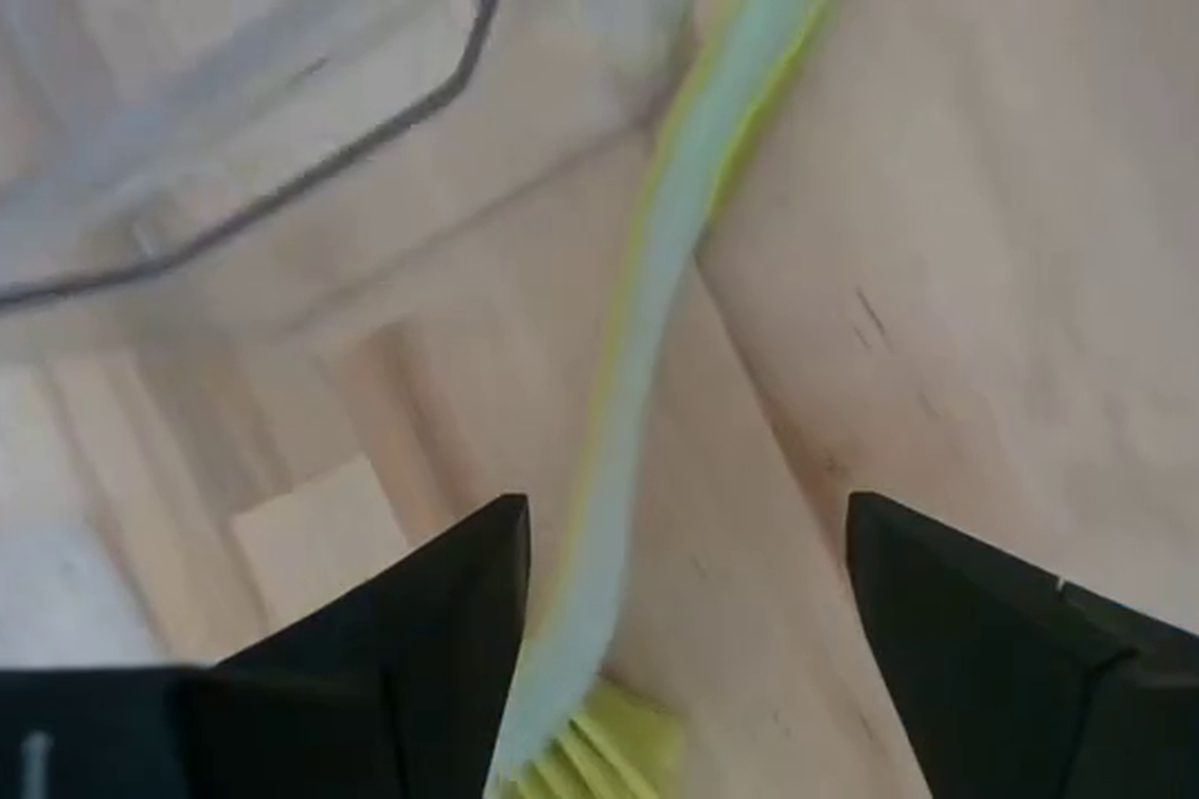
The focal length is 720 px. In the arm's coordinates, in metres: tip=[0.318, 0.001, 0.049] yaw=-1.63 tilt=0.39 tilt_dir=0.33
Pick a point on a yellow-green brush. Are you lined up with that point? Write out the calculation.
Yellow-green brush: pixel (591, 744)
Going straight down, the gripper lands at: (713, 490)
Error right in the image ≈ -0.027 m
Error up in the image ≈ -0.057 m
Image right, in the arm's axes = (cos(yaw), sin(yaw)) = (cos(-1.63), sin(-1.63)) = (-0.059, -0.998)
Image up, in the arm's axes = (-sin(yaw), cos(yaw)) = (0.998, -0.059)
Move = error right × image right + error up × image up = -0.027 × (-0.059, -0.998) + (-0.057) × (0.998, -0.059) = (-0.055, 0.030) m
Target = tip + move = (0.318, 0.001) + (-0.055, 0.030) = (0.263, 0.031) m
Distance to move = √((-0.055)² + 0.030²) = 0.063 m
Lined up (within 0.02 m)? 0.063 ≥ 0.02, so no
